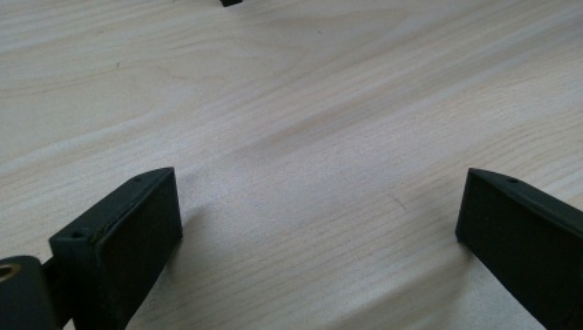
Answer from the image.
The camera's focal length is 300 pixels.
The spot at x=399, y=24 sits 20.8cm from the camera.
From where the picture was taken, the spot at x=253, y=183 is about 14.9cm away.
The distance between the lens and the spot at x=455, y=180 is 15.0cm.
